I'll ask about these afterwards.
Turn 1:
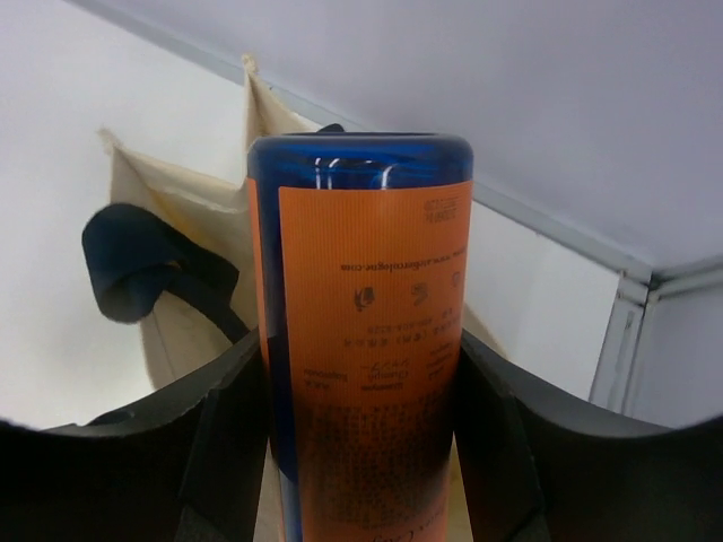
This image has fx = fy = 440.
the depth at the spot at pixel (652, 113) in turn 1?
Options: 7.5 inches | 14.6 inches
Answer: 14.6 inches
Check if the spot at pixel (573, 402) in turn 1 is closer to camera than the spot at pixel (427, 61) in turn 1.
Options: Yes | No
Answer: Yes
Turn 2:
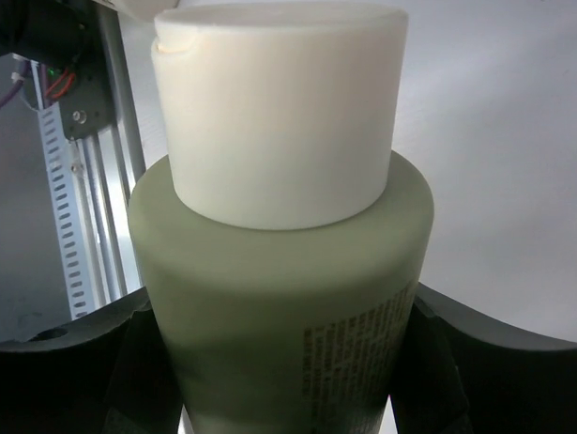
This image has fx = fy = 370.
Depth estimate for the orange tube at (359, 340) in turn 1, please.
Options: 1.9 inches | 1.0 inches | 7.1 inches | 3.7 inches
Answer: 3.7 inches
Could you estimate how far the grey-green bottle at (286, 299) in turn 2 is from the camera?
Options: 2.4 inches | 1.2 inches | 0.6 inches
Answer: 2.4 inches
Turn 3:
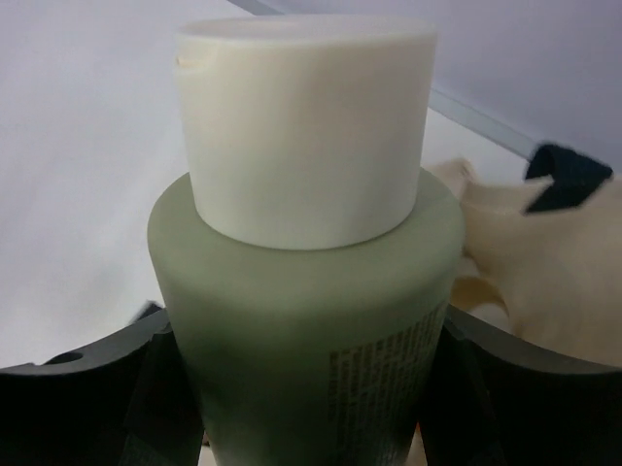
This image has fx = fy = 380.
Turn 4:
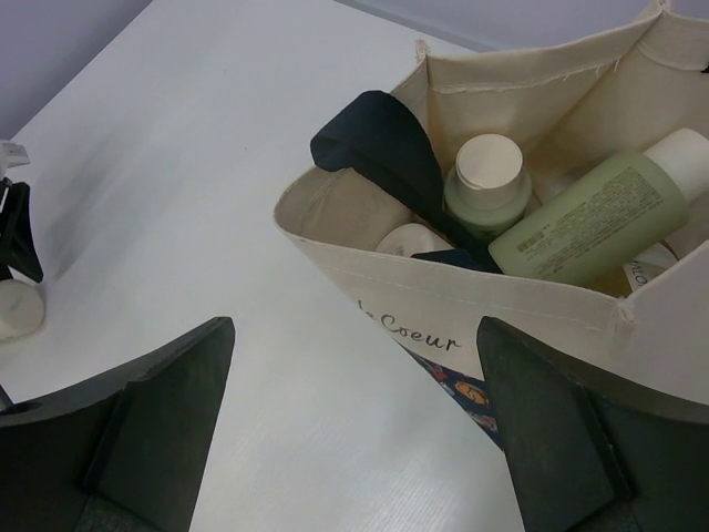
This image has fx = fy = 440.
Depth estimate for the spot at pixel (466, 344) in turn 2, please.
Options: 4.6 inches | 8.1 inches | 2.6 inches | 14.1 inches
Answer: 2.6 inches
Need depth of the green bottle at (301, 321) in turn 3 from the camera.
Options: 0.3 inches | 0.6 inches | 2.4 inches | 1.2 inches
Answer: 2.4 inches
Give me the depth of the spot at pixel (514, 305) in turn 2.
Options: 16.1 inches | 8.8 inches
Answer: 8.8 inches
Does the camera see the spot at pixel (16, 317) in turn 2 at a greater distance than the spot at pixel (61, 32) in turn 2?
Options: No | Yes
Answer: Yes
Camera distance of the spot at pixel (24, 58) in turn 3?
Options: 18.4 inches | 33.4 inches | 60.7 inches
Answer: 18.4 inches
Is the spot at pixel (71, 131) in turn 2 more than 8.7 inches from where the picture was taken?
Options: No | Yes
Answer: Yes
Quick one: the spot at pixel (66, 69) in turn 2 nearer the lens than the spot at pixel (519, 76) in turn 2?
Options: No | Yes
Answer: No
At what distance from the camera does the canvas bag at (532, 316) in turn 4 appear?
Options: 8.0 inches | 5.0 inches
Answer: 8.0 inches
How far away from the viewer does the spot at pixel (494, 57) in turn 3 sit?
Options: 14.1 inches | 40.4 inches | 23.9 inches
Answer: 14.1 inches
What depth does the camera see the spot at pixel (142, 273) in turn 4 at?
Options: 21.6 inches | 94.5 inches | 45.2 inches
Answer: 21.6 inches
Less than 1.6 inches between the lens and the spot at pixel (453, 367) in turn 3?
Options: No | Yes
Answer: No
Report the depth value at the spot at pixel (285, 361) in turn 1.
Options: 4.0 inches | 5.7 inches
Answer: 4.0 inches
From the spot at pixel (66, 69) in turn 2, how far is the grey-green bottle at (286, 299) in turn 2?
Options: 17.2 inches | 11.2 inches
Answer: 17.2 inches
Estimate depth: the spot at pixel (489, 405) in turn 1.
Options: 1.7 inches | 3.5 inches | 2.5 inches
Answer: 3.5 inches
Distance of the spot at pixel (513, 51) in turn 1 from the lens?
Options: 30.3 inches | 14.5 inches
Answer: 14.5 inches
